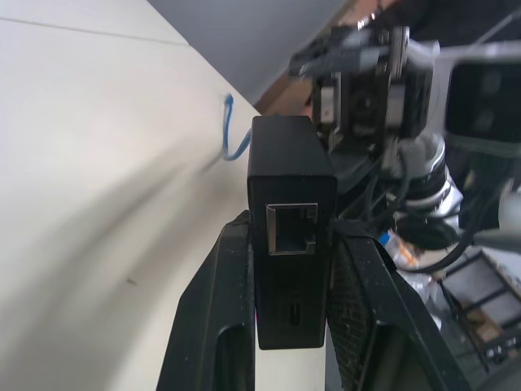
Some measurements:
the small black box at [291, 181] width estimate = 1.9 cm
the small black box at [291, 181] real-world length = 7.6 cm
